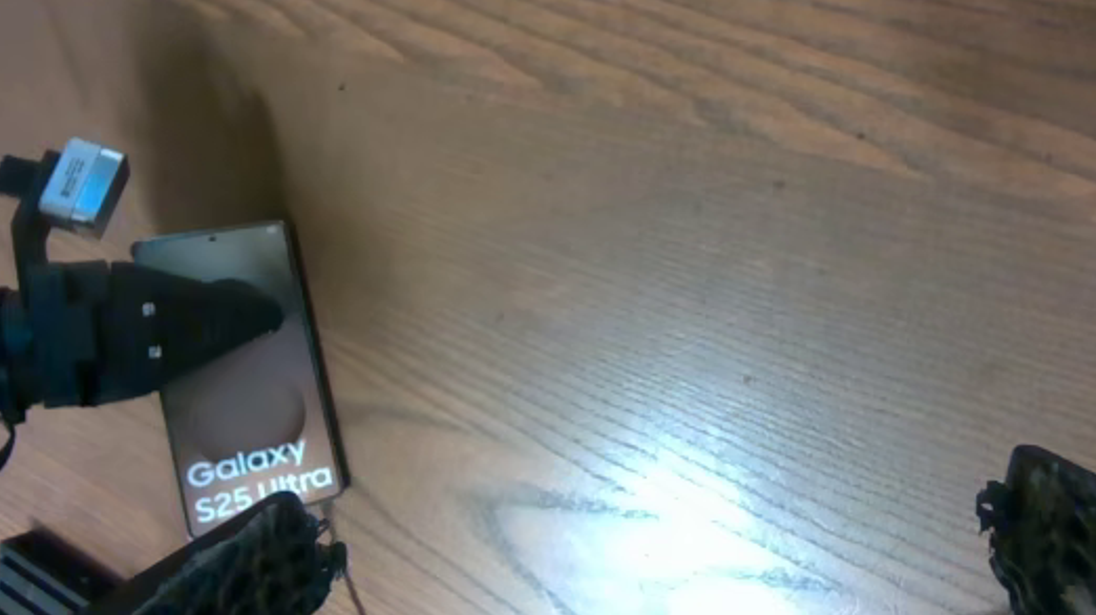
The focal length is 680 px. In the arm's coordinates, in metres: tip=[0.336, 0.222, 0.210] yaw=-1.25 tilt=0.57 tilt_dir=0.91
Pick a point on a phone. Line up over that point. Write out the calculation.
Phone: pixel (248, 410)
Going straight down, the gripper lands at: (801, 375)
Gap right in the image ≈ -0.294 m
Gap up in the image ≈ -0.028 m
Image right, in the arm's axes = (cos(yaw), sin(yaw)) = (cos(-1.25), sin(-1.25)) = (0.315, -0.949)
Image up, in the arm's axes = (-sin(yaw), cos(yaw)) = (0.949, 0.315)
Move = gap right × image right + gap up × image up = -0.294 × (0.315, -0.949) + (-0.028) × (0.949, 0.315) = (-0.119, 0.270) m
Target = tip + move = (0.336, 0.222) + (-0.119, 0.270) = (0.217, 0.492) m
Distance to move = √((-0.119)² + 0.270²) = 0.295 m
Lined up before moving (within 0.02 m)? 0.295 ≥ 0.02, so no
